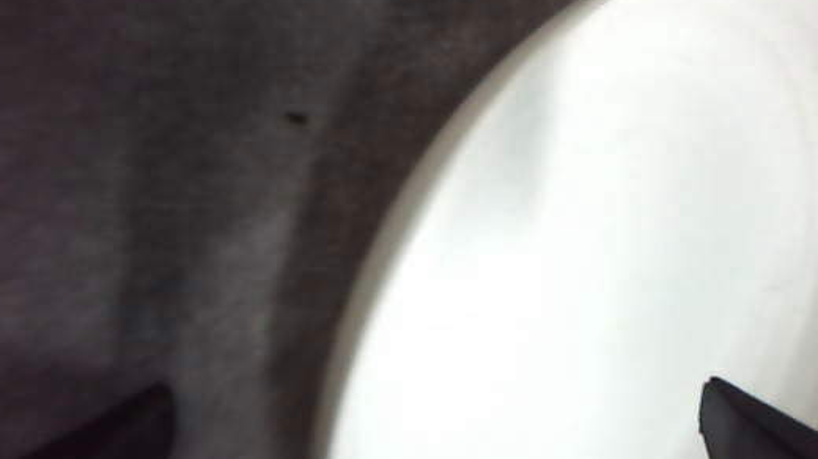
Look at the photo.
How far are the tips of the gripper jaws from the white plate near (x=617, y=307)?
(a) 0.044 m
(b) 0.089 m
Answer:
(b) 0.089 m
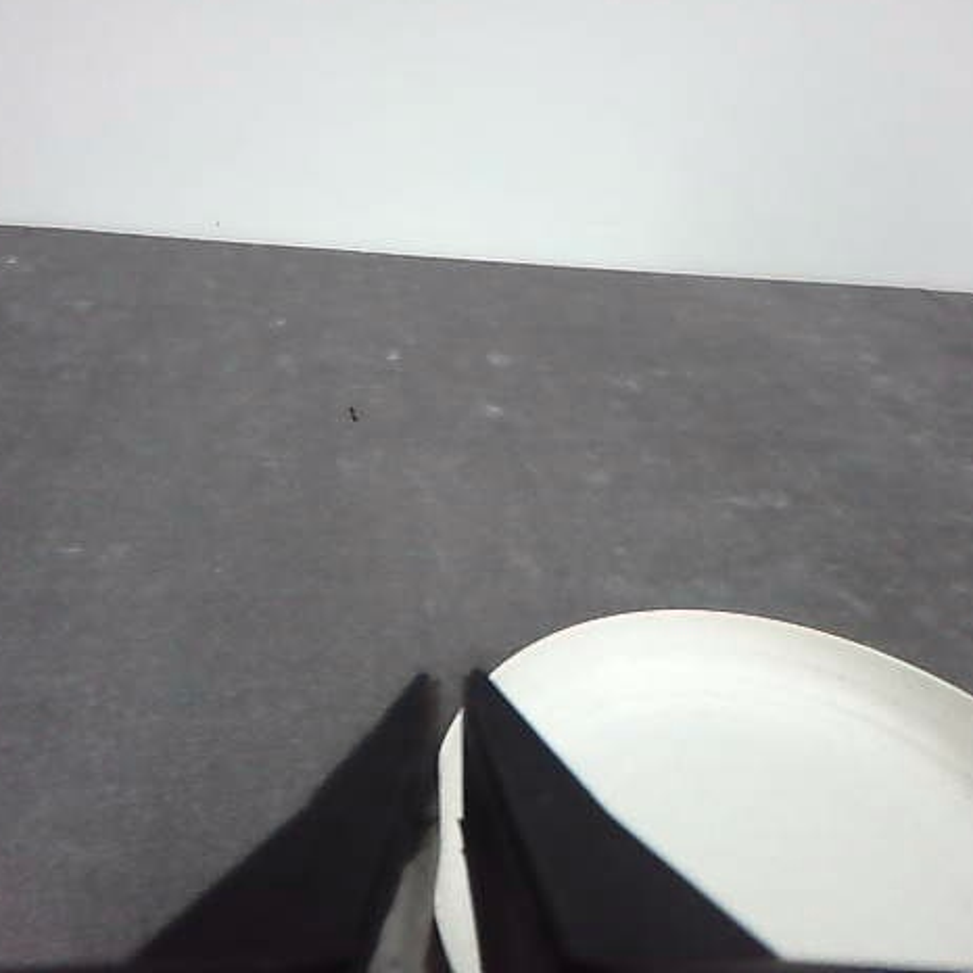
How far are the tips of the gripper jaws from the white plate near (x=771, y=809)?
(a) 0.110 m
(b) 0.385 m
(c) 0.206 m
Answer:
(c) 0.206 m
